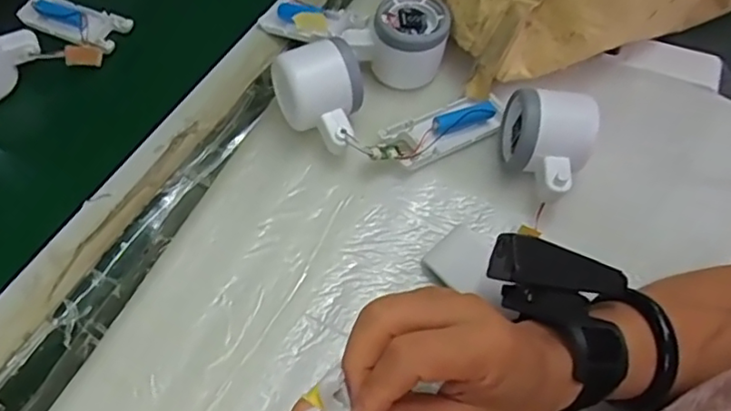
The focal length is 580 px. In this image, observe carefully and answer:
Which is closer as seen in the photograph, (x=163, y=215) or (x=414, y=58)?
(x=163, y=215)

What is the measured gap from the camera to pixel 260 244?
0.417m

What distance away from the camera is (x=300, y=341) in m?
0.381

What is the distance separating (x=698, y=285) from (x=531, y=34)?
22.2 cm

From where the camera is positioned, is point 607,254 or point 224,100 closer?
point 607,254

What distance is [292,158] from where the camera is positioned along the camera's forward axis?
456 mm

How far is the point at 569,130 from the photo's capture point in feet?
1.424

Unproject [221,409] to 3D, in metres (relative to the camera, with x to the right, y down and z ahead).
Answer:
(-0.092, 0.130, 0.351)

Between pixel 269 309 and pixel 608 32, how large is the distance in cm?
33.0

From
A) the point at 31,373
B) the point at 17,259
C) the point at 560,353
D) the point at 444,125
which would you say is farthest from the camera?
the point at 17,259

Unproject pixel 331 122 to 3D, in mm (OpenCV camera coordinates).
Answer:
(-26, -60, 434)

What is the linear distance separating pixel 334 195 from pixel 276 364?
0.137 meters

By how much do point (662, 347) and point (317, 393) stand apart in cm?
20.4

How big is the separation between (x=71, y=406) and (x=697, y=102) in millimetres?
530

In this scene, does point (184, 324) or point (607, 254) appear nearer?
point (184, 324)

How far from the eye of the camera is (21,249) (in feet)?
2.429

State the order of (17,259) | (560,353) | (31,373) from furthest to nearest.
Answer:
(17,259), (31,373), (560,353)

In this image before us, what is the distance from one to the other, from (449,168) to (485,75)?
83mm

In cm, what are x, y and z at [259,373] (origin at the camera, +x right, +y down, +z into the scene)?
(-6.9, 10.9, 36.2)

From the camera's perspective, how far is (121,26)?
525 mm

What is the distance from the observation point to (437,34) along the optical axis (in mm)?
464

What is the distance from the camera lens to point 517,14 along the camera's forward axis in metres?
0.465

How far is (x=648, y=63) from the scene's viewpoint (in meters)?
0.526
